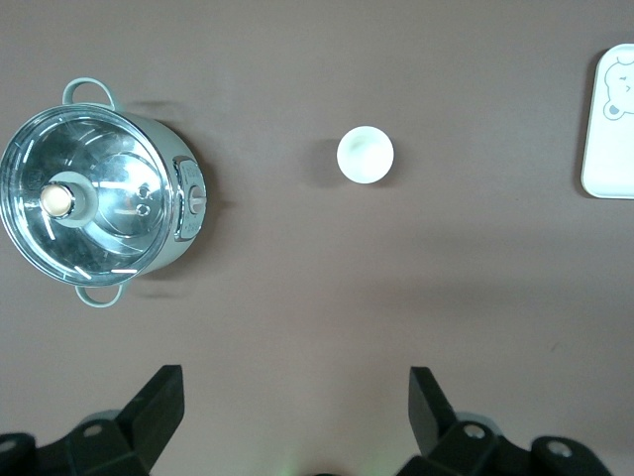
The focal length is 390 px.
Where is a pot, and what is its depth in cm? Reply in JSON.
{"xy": [111, 164], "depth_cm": 58.6}
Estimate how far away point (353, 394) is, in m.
0.670
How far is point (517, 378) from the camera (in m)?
0.649
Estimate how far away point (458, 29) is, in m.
0.571
